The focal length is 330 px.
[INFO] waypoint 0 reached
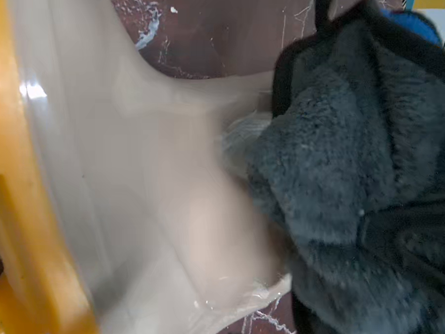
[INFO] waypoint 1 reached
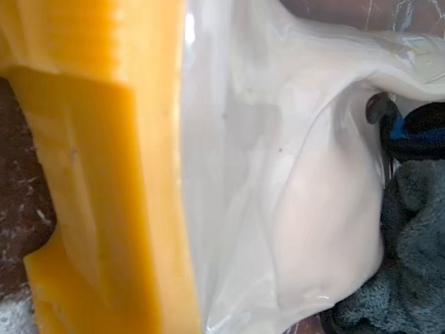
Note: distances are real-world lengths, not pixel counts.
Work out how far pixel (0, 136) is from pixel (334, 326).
Measured in 3D, the distance from pixel (0, 136) to pixel (334, 326) is 0.246m.
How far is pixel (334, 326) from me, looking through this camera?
From where the picture was taken, pixel (334, 326) is about 0.257m away.
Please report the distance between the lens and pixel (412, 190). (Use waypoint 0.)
Seen from the camera, pixel (412, 190) lies at a depth of 0.138m.
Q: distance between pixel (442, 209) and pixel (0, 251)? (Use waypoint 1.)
In the real scene, pixel (442, 209) and pixel (0, 251) are separated by 0.227m, point to point.
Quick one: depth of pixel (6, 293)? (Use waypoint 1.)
Looking through the camera, pixel (6, 293) is about 0.099m away.
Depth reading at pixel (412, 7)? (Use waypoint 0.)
Pixel (412, 7) has a depth from the camera of 0.522m.
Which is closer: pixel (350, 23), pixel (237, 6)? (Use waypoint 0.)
Measured from the camera, the closer of pixel (350, 23) and pixel (237, 6) is pixel (350, 23).
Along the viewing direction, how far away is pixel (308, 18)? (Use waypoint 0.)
The camera depth at pixel (308, 18) is 0.316m.
